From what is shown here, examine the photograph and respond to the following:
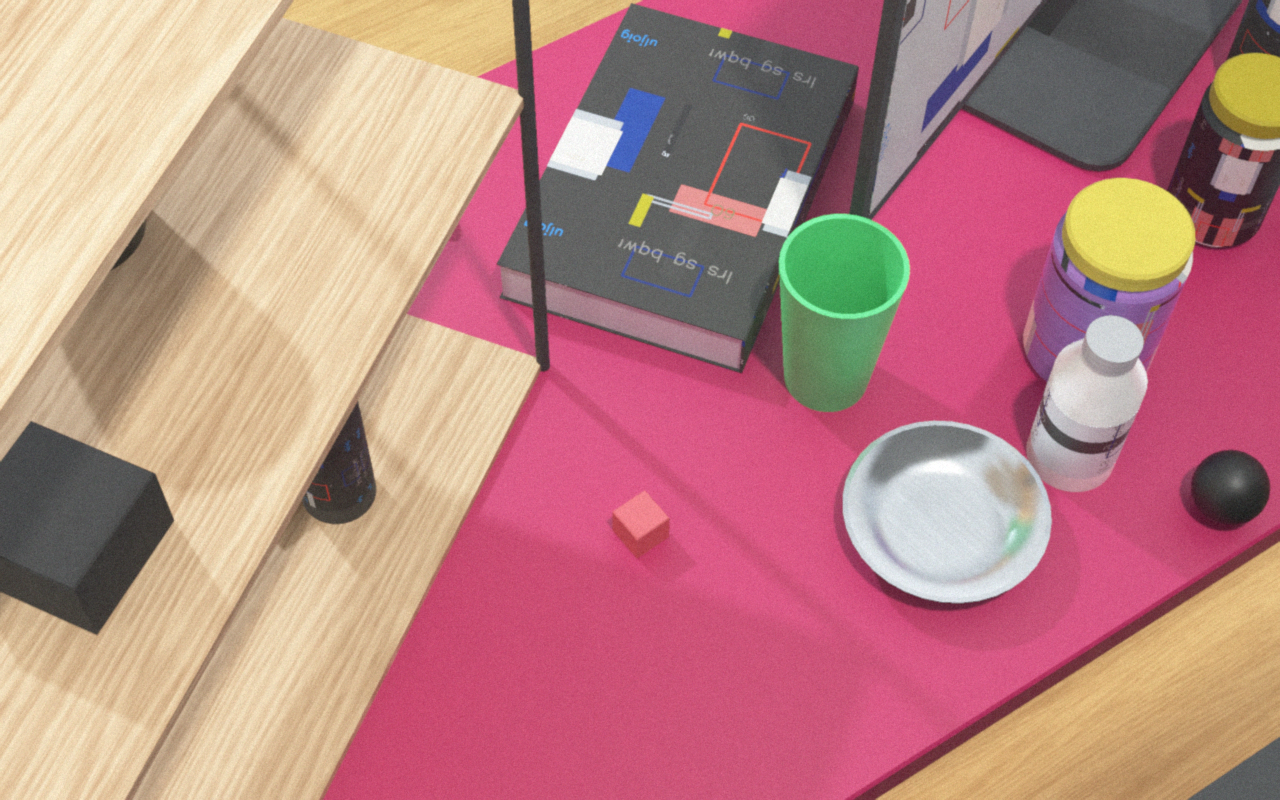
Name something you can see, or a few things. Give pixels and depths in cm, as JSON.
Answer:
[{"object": "bowl", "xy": [947, 511], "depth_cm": 107.5}, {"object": "book", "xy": [682, 185], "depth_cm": 116.2}]

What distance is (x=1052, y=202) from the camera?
120.2 centimetres

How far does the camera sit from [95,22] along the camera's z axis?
632 mm

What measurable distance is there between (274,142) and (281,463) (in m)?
0.181

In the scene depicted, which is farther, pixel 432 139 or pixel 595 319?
pixel 595 319

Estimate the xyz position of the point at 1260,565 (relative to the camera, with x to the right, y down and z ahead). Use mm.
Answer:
(668, 178, 2039)

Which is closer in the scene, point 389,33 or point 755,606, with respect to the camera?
point 755,606

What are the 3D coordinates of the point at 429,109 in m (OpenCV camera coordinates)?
(-0.102, -0.141, 0.921)

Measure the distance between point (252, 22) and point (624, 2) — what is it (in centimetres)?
189.5

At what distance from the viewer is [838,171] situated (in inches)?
47.79

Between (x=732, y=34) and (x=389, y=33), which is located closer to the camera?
(x=732, y=34)

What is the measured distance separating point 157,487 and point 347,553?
0.291 metres

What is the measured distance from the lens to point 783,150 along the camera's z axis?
3.864ft

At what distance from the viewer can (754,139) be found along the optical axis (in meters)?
1.182

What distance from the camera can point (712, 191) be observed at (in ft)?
3.804

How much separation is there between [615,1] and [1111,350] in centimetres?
159.1

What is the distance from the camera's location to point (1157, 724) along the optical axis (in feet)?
6.361

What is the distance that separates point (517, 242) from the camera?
3.730ft
